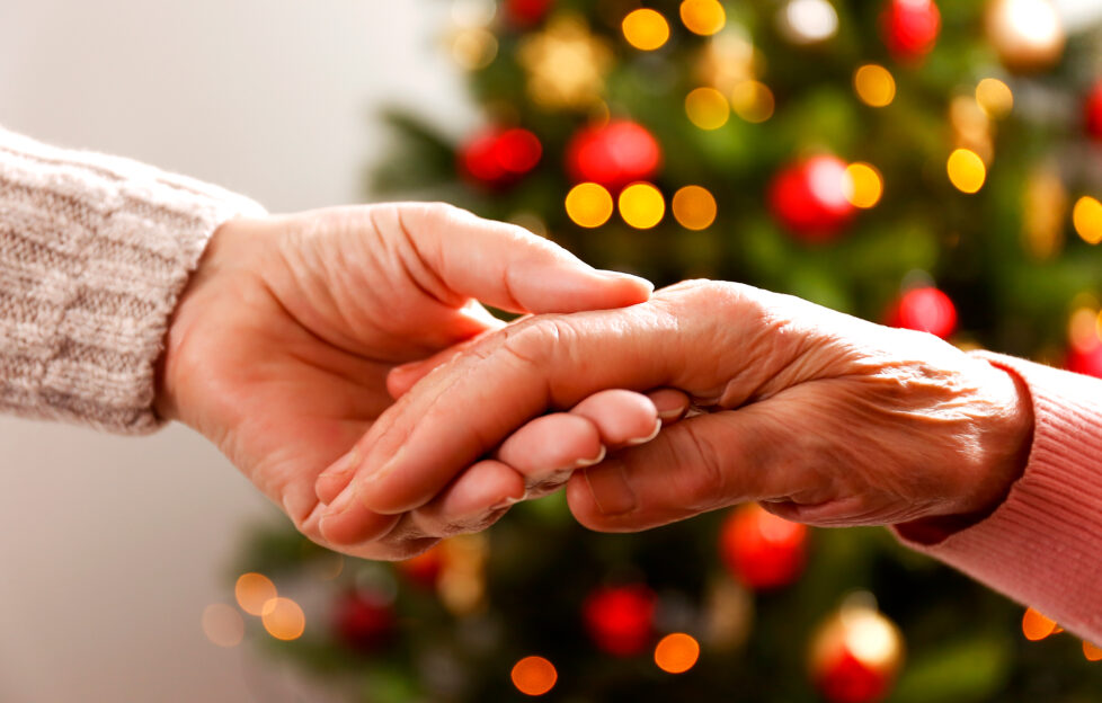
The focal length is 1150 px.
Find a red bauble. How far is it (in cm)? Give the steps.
Location: (613, 154)
Opposite edges: (566, 157), (660, 151)
Span in the image = √((660 - 566)² + (157 - 151)²) = 94 px
Physical span ≈ 6.0 cm
Distance from the camera = focal length · physical span / span in the image = 1150 · 6.0 / 94 = 73.4 cm
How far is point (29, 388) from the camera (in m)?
0.523
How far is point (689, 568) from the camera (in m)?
0.846
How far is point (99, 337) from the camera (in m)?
0.523
